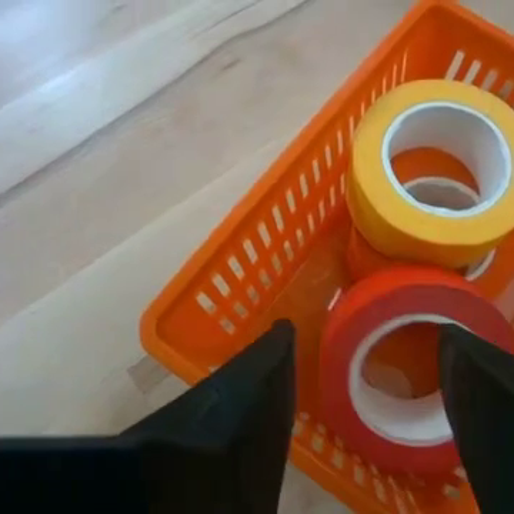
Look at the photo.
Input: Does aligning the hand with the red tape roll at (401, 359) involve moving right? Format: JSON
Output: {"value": true}
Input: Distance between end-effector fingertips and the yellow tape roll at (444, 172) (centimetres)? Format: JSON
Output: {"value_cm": 7.5}
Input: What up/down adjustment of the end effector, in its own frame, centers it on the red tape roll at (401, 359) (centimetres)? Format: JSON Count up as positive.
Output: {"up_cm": -2.6}
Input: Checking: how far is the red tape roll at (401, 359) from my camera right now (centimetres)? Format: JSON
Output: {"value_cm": 15.0}
